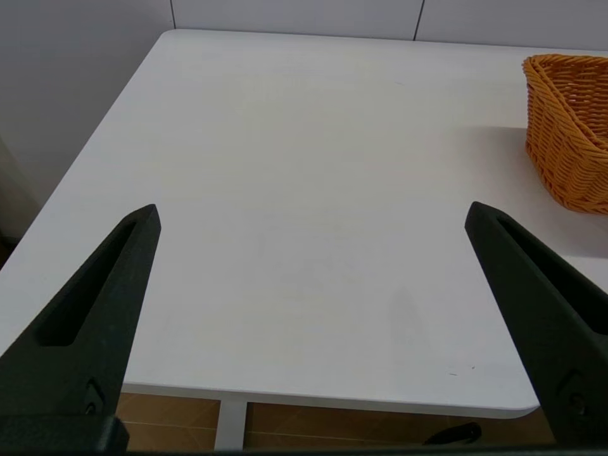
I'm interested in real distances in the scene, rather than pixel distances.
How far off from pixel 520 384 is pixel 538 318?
0.250m

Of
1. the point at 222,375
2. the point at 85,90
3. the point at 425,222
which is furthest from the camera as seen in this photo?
the point at 85,90

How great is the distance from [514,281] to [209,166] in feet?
1.247

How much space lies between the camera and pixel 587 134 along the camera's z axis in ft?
1.227

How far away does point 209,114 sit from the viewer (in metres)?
0.508

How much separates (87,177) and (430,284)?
0.352 metres

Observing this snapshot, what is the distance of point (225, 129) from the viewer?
0.489 m

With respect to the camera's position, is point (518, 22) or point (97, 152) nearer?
point (97, 152)

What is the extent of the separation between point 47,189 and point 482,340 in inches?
40.90

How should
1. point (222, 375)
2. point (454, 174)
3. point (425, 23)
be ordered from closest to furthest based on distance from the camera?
point (222, 375) → point (454, 174) → point (425, 23)

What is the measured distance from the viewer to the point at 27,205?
42.22 inches

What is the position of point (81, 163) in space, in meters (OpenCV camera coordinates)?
(-0.237, -0.068, 0.426)

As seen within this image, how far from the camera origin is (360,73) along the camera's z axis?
61.4 centimetres

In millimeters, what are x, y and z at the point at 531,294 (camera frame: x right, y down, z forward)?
(52, 15, 94)

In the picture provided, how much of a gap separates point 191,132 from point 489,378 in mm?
393

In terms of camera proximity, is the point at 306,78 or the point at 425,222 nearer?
the point at 425,222

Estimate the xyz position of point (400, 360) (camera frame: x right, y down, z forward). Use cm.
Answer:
(7.1, 9.8, 30.4)

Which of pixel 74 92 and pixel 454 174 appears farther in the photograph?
pixel 74 92

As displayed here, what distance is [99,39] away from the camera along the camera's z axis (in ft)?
2.314

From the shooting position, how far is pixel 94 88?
77.7cm

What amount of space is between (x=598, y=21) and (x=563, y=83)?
0.312 meters

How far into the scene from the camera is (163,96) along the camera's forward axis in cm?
52.9

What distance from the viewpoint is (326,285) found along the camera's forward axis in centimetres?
34.4
